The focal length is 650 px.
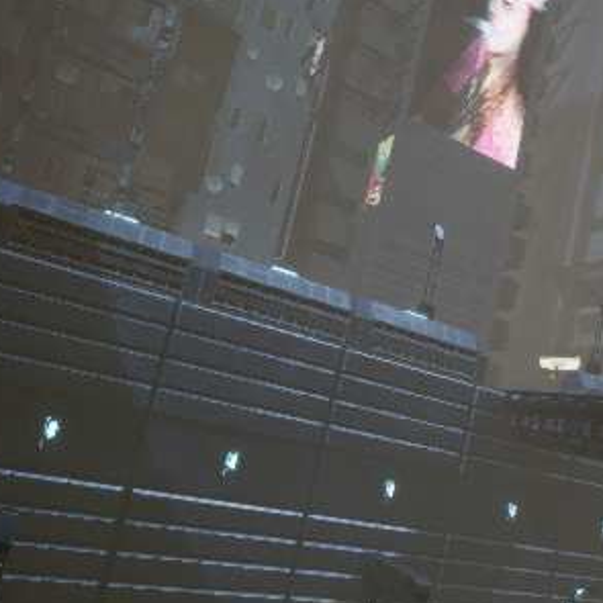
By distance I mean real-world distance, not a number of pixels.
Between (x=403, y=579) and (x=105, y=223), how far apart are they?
14.8 meters

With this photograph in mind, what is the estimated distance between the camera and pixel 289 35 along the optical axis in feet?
124

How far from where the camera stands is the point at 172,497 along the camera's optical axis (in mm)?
20933

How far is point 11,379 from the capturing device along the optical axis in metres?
19.7

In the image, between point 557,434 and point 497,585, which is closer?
point 557,434

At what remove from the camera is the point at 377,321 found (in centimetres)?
2452

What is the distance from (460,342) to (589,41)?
190 ft

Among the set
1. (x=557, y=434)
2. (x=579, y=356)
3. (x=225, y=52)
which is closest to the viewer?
(x=557, y=434)

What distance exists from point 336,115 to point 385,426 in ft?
73.9

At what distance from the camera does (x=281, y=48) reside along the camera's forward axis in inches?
1475

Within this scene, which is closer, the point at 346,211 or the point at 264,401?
the point at 264,401

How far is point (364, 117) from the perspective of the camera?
41303 millimetres

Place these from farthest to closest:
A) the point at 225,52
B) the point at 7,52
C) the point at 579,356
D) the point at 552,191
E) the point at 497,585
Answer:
the point at 552,191 → the point at 579,356 → the point at 225,52 → the point at 7,52 → the point at 497,585

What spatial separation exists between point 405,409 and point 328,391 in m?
3.28

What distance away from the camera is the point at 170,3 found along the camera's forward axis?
111 feet

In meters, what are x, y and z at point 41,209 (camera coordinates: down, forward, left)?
(-2.60, 21.01, 7.48)

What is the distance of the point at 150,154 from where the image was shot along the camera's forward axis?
128 feet

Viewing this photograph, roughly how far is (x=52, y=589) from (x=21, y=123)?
1973cm

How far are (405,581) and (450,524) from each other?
5.04 m

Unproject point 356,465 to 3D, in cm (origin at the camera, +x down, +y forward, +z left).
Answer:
(605, 2349, -211)

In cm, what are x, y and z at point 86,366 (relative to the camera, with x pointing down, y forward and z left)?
(205, 2047, 620)

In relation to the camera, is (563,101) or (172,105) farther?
(563,101)

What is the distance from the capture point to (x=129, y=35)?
34.6m
